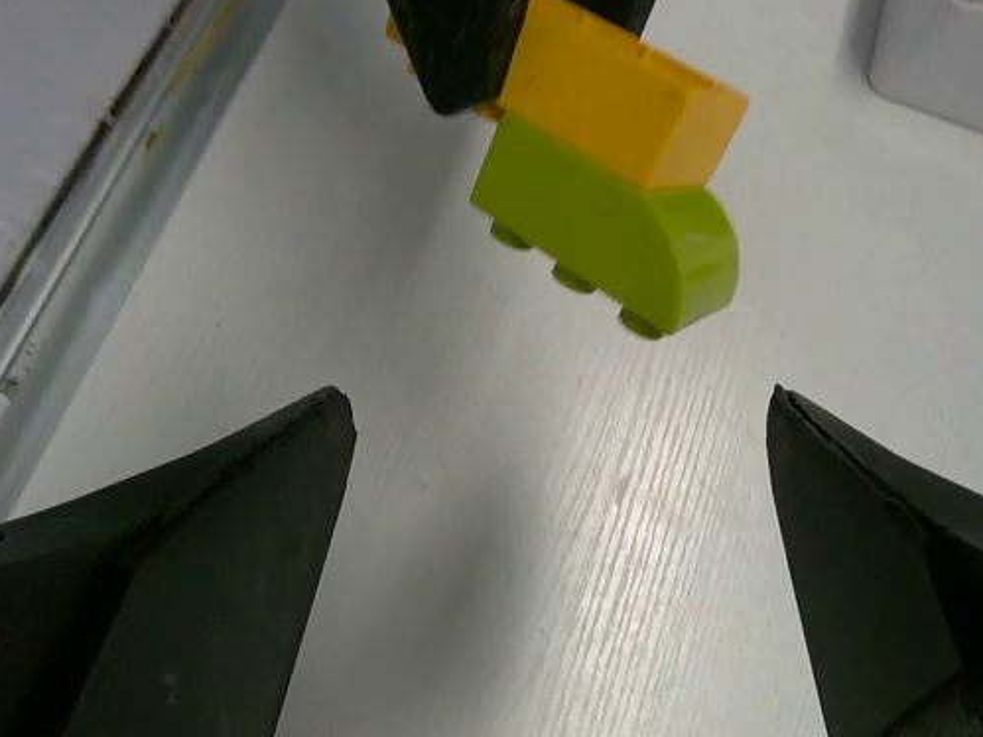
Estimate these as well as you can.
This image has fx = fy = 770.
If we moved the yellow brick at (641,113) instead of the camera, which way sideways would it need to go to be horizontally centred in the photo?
left
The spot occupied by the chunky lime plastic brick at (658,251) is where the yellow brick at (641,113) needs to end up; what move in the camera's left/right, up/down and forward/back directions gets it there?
0.3 cm right; 2.2 cm down; 0.3 cm forward
